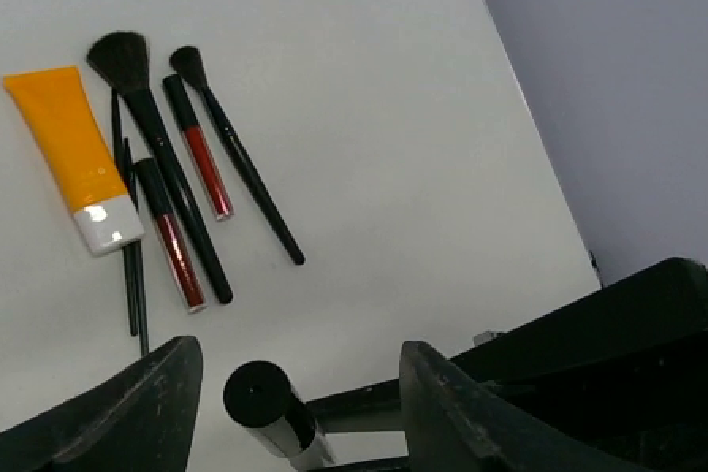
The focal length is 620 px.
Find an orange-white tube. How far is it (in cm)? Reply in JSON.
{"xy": [49, 97], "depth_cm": 36.5}
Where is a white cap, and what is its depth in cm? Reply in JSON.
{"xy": [110, 224], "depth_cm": 36.5}
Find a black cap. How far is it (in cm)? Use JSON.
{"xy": [173, 84], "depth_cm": 41.7}
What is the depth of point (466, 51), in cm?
64.0
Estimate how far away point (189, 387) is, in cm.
14.3
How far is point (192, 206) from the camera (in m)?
0.407
